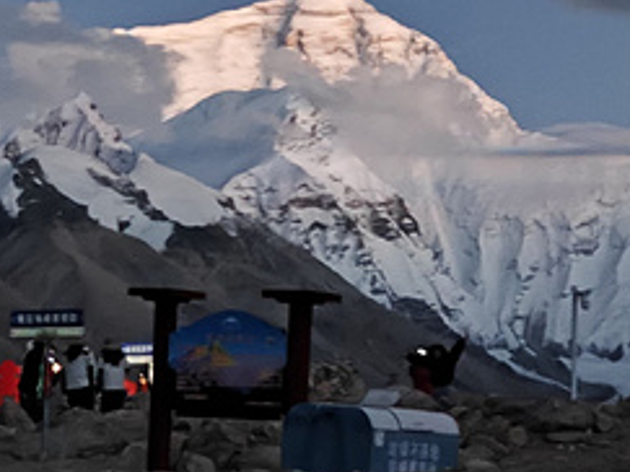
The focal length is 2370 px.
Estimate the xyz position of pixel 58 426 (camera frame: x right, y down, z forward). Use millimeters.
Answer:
(-3762, 2792, 34879)

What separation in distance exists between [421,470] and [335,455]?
880 mm

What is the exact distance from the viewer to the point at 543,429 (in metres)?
25.6

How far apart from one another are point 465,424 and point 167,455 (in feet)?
12.2

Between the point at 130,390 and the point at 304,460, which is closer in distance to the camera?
the point at 304,460

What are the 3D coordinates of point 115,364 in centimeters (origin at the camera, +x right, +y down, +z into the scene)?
(-320, 206, 3811)

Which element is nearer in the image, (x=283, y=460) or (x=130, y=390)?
(x=283, y=460)

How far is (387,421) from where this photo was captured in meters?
22.4

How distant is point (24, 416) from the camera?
38449 millimetres

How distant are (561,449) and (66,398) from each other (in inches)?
685

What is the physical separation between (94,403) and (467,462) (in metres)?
19.6

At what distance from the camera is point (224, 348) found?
24480 mm

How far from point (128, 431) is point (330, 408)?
11.7 m

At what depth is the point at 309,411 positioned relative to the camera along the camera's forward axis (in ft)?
74.3

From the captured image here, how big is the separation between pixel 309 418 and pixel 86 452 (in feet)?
30.1

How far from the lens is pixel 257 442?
26.9m

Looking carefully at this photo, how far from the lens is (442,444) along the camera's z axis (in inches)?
898

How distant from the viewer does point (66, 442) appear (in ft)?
105

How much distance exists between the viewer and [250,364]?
960 inches

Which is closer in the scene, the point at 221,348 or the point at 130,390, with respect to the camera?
the point at 221,348

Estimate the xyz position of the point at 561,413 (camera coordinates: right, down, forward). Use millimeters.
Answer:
(2660, 1917, 25676)
